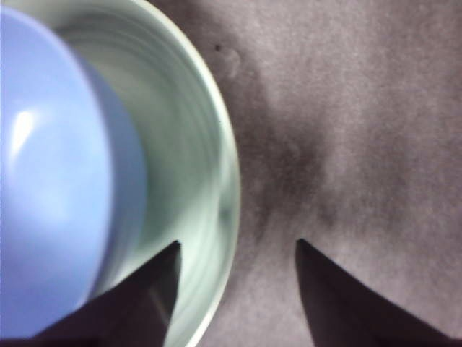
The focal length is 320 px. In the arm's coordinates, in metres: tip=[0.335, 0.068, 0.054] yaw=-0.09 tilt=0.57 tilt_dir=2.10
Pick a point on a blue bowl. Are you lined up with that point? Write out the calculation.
Blue bowl: pixel (74, 169)
Spot straight below the gripper: (259, 242)
Offset right in the image ≈ -0.087 m
Offset up in the image ≈ 0.033 m
Image right, in the arm's axes = (cos(yaw), sin(yaw)) = (cos(-0.09), sin(-0.09)) = (0.996, -0.090)
Image up, in the arm's axes = (-sin(yaw), cos(yaw)) = (0.090, 0.996)
Move = offset right · image right + offset up · image up = -0.087 · (0.996, -0.090) + 0.033 · (0.090, 0.996) = (-0.084, 0.041) m
Goal = tip + move = (0.335, 0.068) + (-0.084, 0.041) = (0.251, 0.109) m
Distance to move = √((-0.084)² + 0.041²) = 0.093 m
Lined up (within 0.02 m)? 0.093 ≥ 0.02, so no
